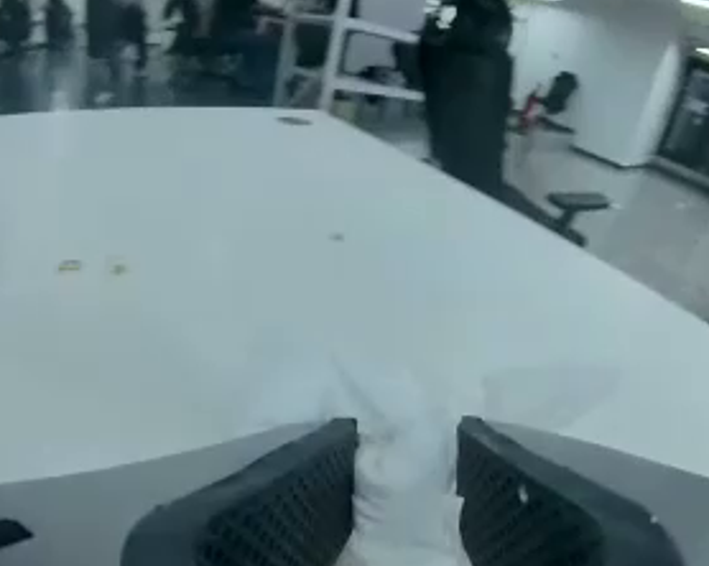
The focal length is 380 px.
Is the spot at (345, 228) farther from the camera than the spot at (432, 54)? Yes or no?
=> no
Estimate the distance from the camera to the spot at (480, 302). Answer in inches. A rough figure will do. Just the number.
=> 9
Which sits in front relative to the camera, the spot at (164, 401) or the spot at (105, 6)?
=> spot at (164, 401)
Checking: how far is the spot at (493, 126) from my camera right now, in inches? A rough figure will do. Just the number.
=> 33
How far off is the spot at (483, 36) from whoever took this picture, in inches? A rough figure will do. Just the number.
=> 30
